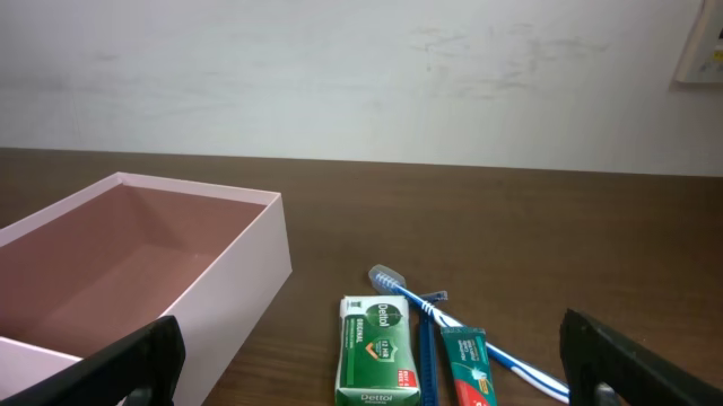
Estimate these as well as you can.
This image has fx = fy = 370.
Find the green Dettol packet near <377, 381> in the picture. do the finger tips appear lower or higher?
Higher.

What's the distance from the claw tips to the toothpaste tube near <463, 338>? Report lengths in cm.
Approx. 21.4 centimeters.

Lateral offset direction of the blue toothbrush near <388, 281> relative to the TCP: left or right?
Right.

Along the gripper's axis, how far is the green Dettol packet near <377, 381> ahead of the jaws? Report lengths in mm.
Approx. 95 millimeters.

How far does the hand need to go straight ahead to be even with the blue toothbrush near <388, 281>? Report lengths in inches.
Approx. 8.0 inches.

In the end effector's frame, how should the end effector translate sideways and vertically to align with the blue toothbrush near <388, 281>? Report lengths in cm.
Right by 2.6 centimeters; down by 13.4 centimeters.

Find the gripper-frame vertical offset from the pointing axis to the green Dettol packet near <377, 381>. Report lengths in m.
Down by 0.133 meters.

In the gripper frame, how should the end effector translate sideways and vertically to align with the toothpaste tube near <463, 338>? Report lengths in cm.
Right by 8.0 centimeters; down by 14.1 centimeters.

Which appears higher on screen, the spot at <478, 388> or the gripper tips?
The gripper tips.

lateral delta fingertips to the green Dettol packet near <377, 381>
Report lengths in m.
Right by 0.012 meters.

